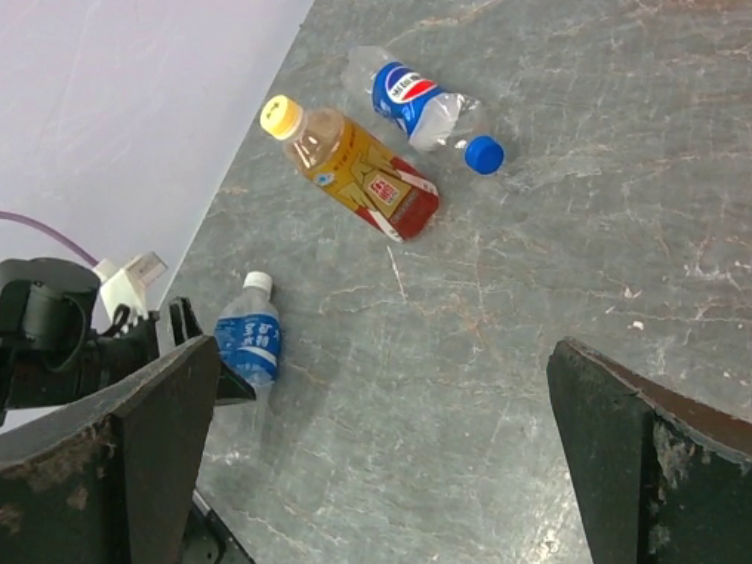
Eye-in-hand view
Using camera axes x right, y down, z forward, what displacement in m would take the gripper's fingertips to the blue label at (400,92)? Answer: 0.012, -0.196, 0.402
